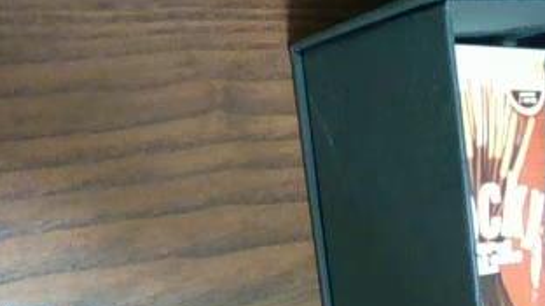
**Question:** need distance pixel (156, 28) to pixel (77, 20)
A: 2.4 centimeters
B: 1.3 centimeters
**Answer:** A

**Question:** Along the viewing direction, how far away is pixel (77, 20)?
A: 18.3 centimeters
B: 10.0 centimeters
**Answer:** A

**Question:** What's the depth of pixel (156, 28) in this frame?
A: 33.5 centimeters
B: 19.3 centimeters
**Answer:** B

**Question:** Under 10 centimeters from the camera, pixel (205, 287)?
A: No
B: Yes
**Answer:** A

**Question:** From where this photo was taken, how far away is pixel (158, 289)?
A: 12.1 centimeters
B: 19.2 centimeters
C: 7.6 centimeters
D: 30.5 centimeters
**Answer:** B

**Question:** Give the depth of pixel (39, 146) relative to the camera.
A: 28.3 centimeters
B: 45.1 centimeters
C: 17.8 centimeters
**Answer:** C

